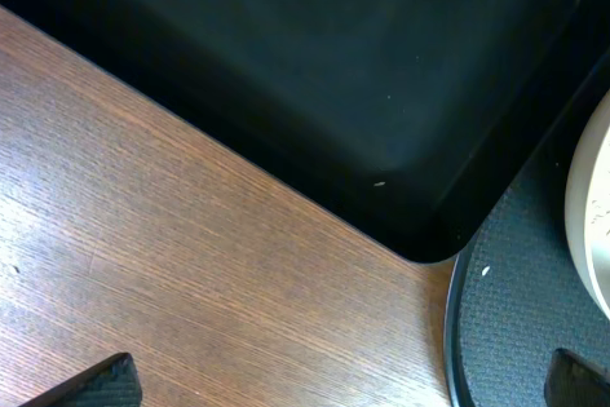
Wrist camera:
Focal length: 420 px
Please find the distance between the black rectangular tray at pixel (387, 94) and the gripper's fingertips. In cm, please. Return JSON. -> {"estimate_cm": 17.3}
